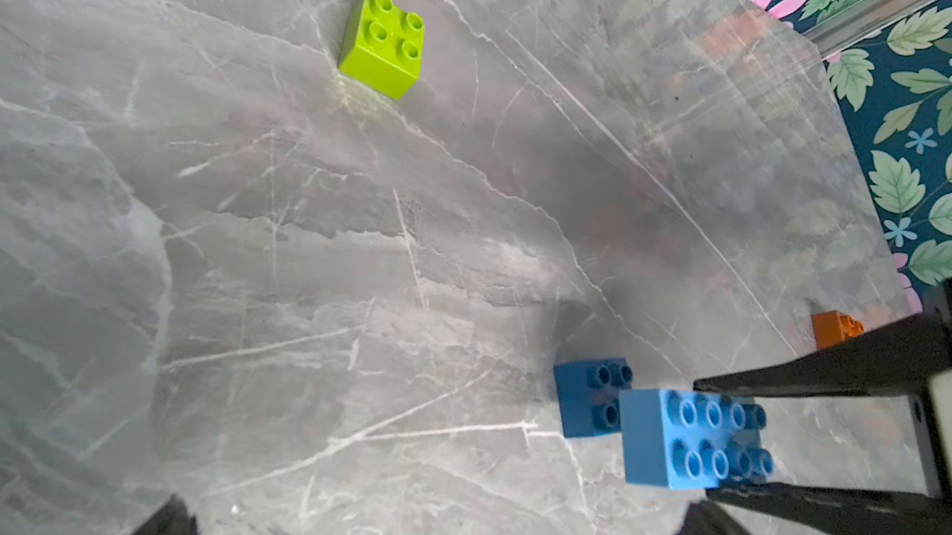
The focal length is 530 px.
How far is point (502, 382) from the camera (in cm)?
23.8
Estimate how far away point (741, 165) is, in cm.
45.3
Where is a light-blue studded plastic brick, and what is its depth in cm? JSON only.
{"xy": [690, 436], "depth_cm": 19.1}
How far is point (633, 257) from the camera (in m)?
0.32
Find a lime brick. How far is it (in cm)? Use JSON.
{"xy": [382, 41], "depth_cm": 23.1}
